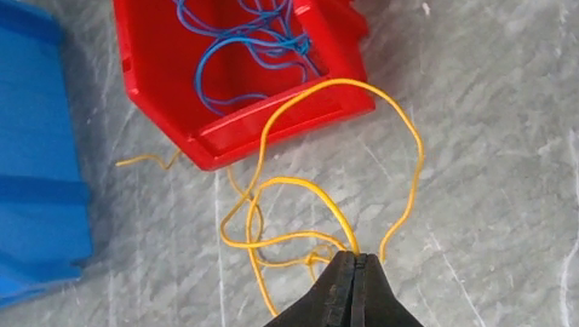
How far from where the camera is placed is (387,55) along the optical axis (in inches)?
12.25

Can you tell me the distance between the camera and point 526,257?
257mm

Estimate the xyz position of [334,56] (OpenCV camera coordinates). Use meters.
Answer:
(0.023, -0.053, 0.263)

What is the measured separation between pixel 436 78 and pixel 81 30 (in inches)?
11.87

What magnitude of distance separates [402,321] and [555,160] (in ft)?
0.671

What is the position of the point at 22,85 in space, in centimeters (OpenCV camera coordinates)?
(-19.4, -5.7, 42.7)

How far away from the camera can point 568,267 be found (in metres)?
0.245

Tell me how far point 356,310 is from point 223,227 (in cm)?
27.4

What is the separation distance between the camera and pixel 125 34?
31.2cm

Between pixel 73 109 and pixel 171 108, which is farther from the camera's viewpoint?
pixel 73 109

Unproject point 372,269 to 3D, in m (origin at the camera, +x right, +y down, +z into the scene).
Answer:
(0.020, 0.025, 0.124)

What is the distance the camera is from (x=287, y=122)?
301 mm

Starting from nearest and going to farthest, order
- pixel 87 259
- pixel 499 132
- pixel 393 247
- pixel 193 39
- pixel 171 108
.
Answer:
pixel 499 132, pixel 393 247, pixel 171 108, pixel 193 39, pixel 87 259

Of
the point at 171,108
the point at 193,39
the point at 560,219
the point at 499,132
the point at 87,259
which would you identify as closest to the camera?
the point at 560,219

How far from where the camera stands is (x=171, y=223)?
15.33 inches

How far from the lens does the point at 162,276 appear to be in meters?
0.389

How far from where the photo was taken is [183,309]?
377 mm

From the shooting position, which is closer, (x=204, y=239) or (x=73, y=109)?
(x=204, y=239)

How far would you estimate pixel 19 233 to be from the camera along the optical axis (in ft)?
1.242

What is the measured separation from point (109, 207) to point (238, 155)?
15.0 centimetres

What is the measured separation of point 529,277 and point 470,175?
0.063 metres

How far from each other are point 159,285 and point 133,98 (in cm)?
14.8

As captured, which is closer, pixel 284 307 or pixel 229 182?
pixel 284 307
